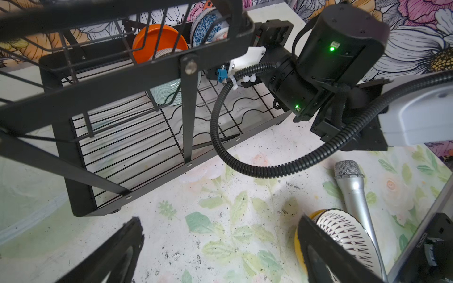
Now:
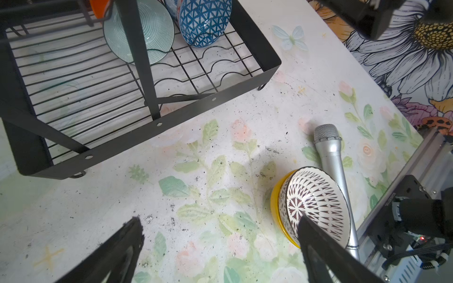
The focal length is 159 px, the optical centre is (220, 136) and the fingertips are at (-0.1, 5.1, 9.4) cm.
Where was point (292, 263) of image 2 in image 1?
out of view
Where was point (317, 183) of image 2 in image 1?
[342, 224]
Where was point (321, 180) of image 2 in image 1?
[347, 222]
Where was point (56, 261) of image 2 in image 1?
out of view
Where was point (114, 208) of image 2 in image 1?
[145, 244]
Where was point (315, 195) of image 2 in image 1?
[340, 236]
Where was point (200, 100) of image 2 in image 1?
[227, 143]
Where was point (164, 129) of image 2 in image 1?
[192, 167]
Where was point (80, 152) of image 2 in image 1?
[123, 195]
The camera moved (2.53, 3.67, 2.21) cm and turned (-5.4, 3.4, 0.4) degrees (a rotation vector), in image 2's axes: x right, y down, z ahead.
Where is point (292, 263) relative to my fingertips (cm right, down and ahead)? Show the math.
Same point in image 1: out of view, so can't triangulate
Depth: about 27.2 cm
Right of the camera: about 12.4 cm
Down from the camera: about 20.4 cm
From the fingertips = (right, down, depth) - fingertips = (12.4, 20.4, 27.2) - (-0.1, 5.1, 9.4) = (12.5, 15.3, 17.8) cm
If I closed now, would that point be between the fingertips? no
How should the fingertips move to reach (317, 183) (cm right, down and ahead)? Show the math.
Same point in image 1: (342, 224)
Lens distortion: small, but non-square pixels can throw off triangulation
Depth: about 26.6 cm
Right of the camera: about 16.2 cm
Down from the camera: about 7.3 cm
From the fingertips = (right, down, depth) - fingertips = (16.2, 7.3, 26.6) - (-0.1, 5.1, 9.4) = (16.3, 2.2, 17.2) cm
If I closed now, would that point be between the fingertips? no
